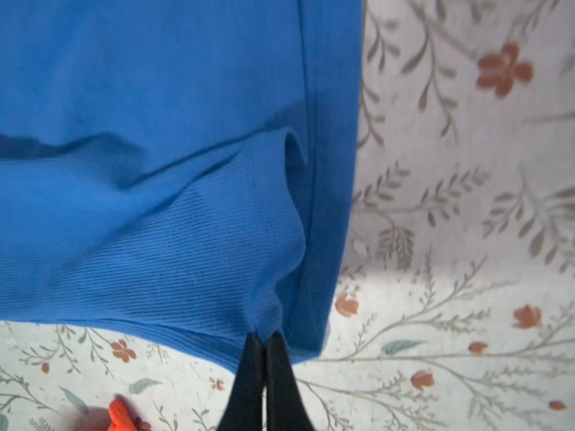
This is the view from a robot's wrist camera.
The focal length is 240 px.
1. From where the camera stands, is the point at [46, 390] or the point at [107, 117] closer?
point at [107, 117]
2. I want to know how far the point at [537, 277] is from the camera. (in centimeters)
12.0
3. Please report the distance between the lens and the point at [481, 115]. (in centimeters)
10.6
